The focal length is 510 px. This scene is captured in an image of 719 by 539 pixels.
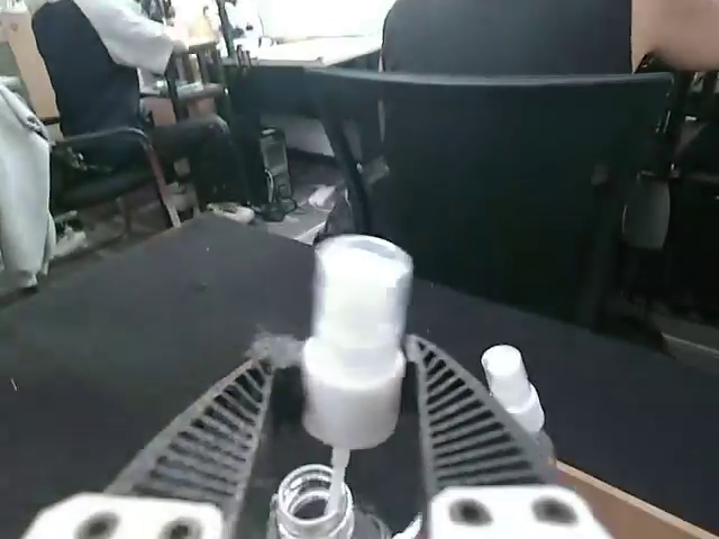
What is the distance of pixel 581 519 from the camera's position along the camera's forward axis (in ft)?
0.239

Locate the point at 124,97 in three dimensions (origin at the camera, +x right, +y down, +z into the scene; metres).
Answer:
(-0.807, -0.590, 1.806)

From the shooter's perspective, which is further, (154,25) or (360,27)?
(360,27)

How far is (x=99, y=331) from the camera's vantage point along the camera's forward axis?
505mm

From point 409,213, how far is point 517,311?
1.017 ft

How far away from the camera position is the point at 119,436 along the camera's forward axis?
0.392m

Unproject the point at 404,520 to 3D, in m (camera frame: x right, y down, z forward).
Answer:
(0.032, 0.157, 0.312)

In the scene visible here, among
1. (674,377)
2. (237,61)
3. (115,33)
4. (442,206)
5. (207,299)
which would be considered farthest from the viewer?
(237,61)

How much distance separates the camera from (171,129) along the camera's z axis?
76.49 inches

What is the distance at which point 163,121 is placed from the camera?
2.074 metres

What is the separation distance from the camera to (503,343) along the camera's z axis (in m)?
0.430

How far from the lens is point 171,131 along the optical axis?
76.22 inches

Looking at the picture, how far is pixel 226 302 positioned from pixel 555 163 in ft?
1.331

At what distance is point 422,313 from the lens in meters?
0.472

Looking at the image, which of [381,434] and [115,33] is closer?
[381,434]

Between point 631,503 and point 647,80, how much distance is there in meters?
0.430

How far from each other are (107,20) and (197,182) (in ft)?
2.209

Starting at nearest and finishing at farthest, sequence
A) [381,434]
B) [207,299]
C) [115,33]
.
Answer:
[381,434] < [207,299] < [115,33]

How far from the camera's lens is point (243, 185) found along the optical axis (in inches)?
84.64

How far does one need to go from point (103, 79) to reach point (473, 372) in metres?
1.794

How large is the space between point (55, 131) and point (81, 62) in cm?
33.3

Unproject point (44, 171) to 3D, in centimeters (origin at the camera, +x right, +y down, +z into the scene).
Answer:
(-93.8, -28.3, 155.4)

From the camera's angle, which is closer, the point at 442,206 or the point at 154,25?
the point at 442,206
